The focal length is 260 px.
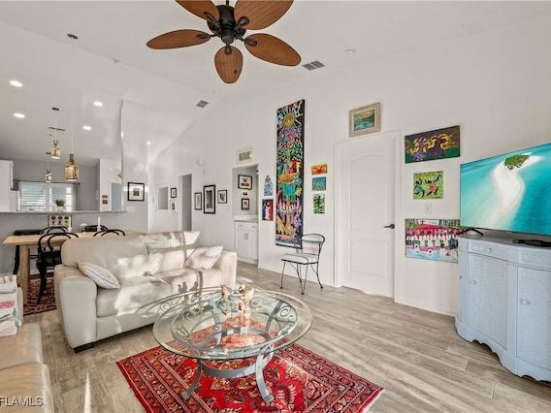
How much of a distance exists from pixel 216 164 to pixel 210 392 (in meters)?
5.09

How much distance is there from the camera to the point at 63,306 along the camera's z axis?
2.13 m

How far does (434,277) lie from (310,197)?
204cm

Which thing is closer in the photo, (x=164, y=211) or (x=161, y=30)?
(x=161, y=30)

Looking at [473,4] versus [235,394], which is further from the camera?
[473,4]

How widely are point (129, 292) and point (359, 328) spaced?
2215 millimetres

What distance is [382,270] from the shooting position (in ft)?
11.4

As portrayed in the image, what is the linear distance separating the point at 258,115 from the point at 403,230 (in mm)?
3413

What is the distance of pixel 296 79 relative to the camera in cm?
436

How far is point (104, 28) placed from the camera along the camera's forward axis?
125 inches

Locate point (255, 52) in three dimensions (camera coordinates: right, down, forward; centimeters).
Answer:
(-17, -138, 234)

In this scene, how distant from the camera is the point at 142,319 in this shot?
8.12 feet

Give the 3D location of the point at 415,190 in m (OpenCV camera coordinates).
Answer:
(1.71, -0.19, 3.09)

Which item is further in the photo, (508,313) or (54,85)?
(54,85)

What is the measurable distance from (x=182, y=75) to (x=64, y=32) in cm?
151

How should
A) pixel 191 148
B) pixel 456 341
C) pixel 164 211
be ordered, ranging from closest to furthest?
pixel 456 341 < pixel 191 148 < pixel 164 211

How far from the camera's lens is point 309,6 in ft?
8.52

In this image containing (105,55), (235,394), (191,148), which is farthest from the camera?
(191,148)

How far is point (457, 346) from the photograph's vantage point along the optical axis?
216 centimetres

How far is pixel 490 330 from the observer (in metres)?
2.01

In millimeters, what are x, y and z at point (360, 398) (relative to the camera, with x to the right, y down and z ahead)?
(524, 1184, 1571)

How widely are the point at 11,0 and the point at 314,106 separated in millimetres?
3655

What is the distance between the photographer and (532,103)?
235 cm
